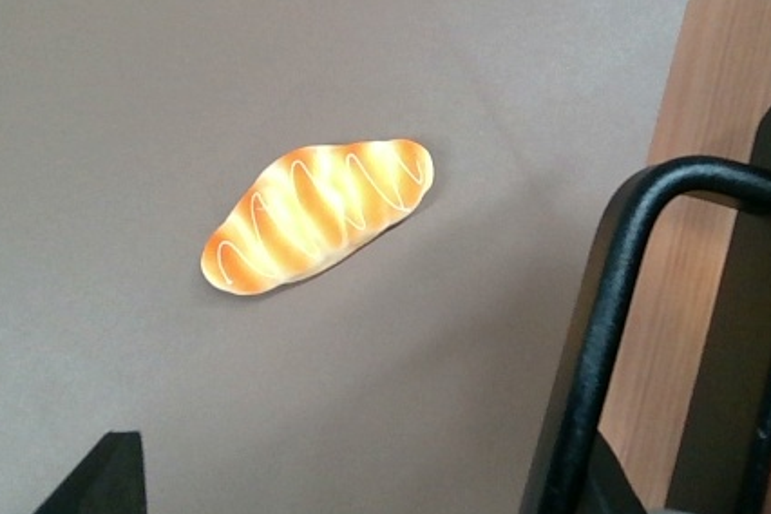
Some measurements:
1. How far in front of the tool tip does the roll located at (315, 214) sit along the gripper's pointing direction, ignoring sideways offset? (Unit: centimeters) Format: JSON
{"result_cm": 23.1}
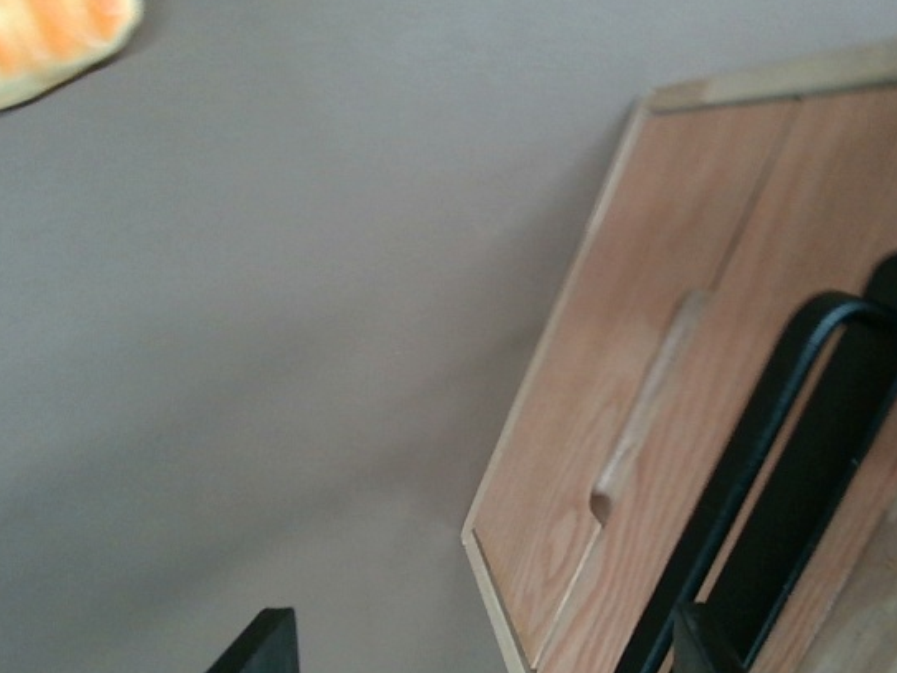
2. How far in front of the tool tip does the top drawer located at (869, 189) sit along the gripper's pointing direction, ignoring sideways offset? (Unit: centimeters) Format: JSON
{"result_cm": 7.4}
